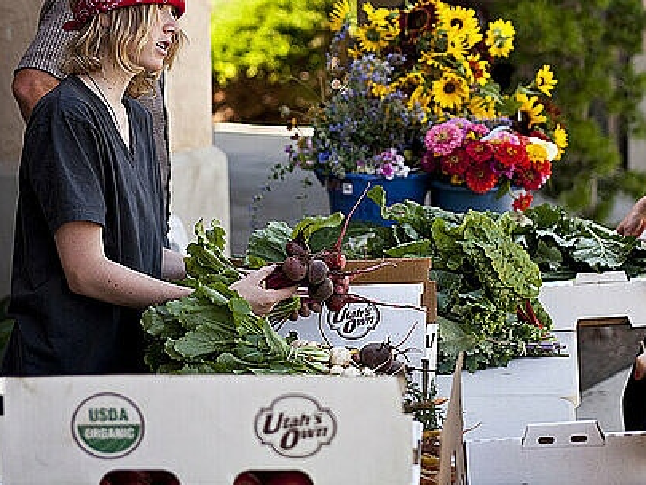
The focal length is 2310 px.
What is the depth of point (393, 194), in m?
7.727
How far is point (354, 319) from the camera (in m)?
4.540
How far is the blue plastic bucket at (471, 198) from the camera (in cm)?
771.2
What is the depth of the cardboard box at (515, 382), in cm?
504.2
